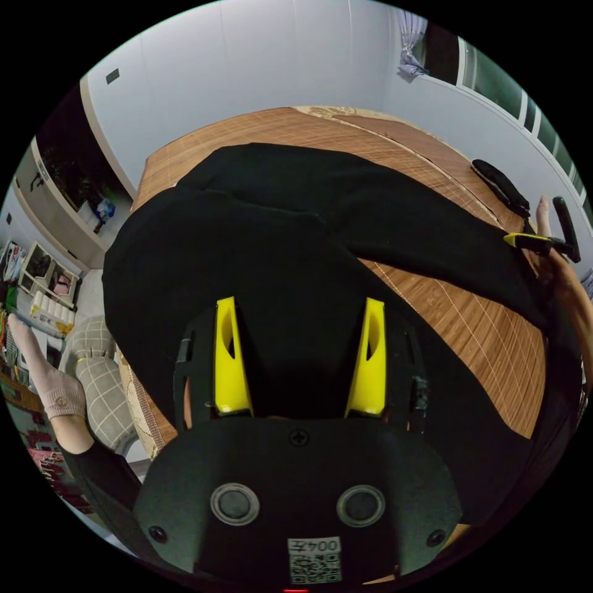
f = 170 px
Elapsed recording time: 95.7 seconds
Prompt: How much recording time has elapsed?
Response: 95.7 seconds

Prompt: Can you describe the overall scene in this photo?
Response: A gripper with two yellow fingers is held over a large black garment spread on a brown mat in a room with pale walls. A person's gloved hand is visible on the left, and another hand is on the right near a black and yellow device. Shelves with assorted items and a doorway can be seen on the left side.

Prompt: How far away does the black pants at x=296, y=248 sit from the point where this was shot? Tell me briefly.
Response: 7.9 inches or so.

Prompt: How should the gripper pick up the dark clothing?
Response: Pinch a fold of the fabric gently

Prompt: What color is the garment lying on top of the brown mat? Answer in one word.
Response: Black

